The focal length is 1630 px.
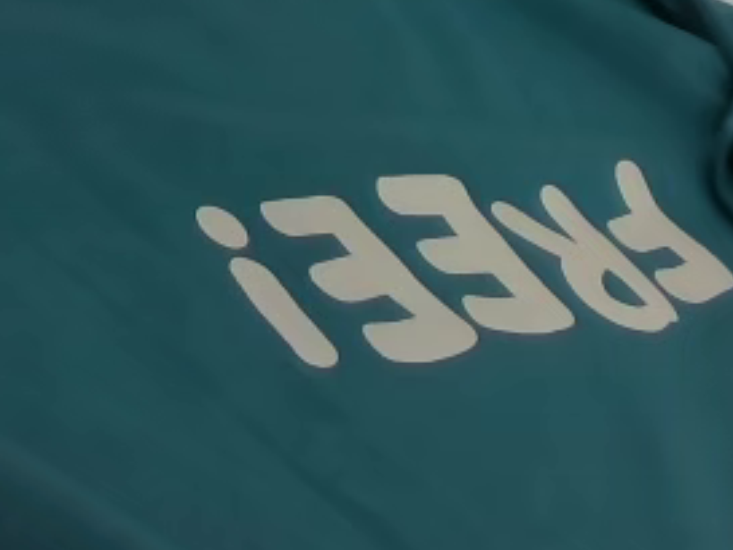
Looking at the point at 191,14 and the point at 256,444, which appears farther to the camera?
the point at 191,14

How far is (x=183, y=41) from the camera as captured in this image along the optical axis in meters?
0.419

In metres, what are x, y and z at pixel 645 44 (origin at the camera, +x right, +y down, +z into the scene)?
(0.094, -0.079, 0.566)

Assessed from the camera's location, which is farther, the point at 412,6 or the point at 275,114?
the point at 412,6

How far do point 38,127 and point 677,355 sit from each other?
0.168m

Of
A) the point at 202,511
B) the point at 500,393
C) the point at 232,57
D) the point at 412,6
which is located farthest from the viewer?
the point at 412,6

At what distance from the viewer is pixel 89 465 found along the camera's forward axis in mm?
286

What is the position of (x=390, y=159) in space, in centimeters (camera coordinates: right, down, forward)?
(0.6, -3.0, 42.4)

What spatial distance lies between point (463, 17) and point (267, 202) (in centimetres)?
16.0

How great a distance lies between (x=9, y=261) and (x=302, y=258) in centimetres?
7.5

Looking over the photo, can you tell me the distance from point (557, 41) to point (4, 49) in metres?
0.219

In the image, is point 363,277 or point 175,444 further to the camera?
point 363,277

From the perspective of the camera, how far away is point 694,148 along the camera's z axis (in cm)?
51.9

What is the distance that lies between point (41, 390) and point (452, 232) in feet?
0.473

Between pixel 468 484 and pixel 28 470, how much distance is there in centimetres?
10.3

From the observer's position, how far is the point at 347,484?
317 mm

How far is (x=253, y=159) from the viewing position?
0.392m

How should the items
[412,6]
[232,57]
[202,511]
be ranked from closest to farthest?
1. [202,511]
2. [232,57]
3. [412,6]

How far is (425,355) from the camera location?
1.190ft

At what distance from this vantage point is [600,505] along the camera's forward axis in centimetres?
35.3

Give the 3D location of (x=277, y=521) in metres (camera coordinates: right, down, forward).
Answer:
(-0.016, 0.044, 0.300)

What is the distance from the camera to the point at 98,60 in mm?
392

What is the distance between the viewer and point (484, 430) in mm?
353
